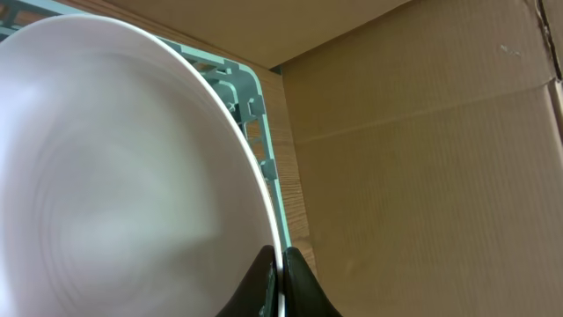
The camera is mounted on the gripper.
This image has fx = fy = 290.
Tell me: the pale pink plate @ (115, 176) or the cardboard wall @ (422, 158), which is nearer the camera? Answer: The pale pink plate.
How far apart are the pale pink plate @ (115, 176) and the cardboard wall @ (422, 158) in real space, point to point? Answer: ~49.8 centimeters.
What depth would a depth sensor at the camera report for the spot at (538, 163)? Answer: ~41.3 centimeters.
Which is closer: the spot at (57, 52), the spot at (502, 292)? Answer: The spot at (57, 52).
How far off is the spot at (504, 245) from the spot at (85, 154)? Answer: ~54.9 centimeters.
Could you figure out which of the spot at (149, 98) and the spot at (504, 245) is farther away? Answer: The spot at (504, 245).
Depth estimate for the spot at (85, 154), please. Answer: ~11.4 centimeters.
